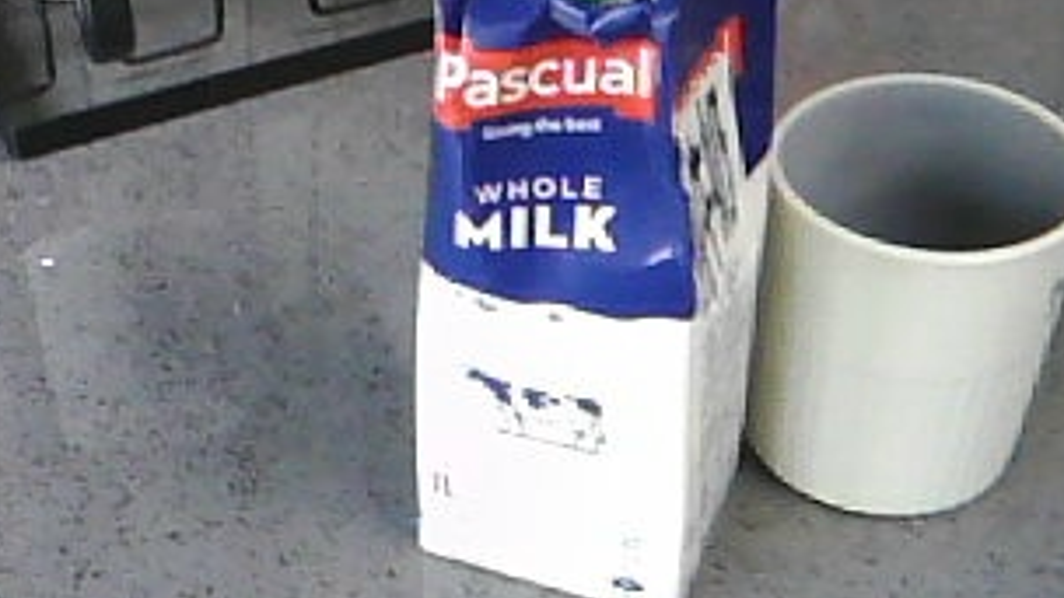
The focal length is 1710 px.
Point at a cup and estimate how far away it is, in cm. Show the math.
Location: (929, 194)
Opposite edges: (827, 500), (965, 82)
Apparent size = sqrt((965 - 827)^2 + (500 - 82)^2) = 440 px
True size ≈ 12.1 cm
Distance = focal length * true size / apparent size = 1710 * 12.1 / 440 = 47.0 cm
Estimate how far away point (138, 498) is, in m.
0.52
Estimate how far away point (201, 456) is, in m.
0.53
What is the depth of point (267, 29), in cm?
69.6
